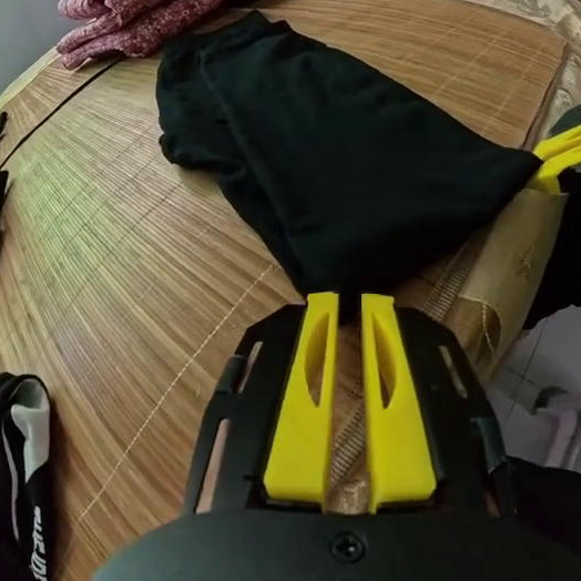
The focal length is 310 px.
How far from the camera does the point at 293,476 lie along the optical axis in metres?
0.062

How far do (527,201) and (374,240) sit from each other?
0.153 m

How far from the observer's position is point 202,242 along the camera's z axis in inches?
9.83

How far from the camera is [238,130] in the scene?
27.8cm

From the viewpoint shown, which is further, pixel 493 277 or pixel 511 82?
pixel 511 82

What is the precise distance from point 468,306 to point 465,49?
40.8 centimetres

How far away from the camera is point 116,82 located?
1.526ft

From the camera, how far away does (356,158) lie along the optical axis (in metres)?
0.236

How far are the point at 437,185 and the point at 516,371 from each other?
703 millimetres

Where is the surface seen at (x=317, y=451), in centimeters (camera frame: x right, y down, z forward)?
(0.5, 3.7, 6.7)

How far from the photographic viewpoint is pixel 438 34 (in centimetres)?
35.8

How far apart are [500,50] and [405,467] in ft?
1.822

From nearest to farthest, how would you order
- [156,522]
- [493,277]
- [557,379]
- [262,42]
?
[156,522] → [493,277] → [262,42] → [557,379]

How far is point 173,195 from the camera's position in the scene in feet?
0.932

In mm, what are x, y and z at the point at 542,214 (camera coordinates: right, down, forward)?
(221, -72, 216)

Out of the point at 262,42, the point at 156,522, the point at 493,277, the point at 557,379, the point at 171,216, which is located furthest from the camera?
the point at 557,379

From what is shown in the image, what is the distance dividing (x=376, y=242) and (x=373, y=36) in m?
0.401

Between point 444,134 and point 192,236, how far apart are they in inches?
9.11

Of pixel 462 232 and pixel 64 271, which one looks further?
pixel 64 271

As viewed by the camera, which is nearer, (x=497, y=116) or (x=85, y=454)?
(x=85, y=454)

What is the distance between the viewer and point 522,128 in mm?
240

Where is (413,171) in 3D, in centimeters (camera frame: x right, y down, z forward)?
(9.2, -9.3, 22.0)

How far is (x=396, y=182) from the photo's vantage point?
218 mm
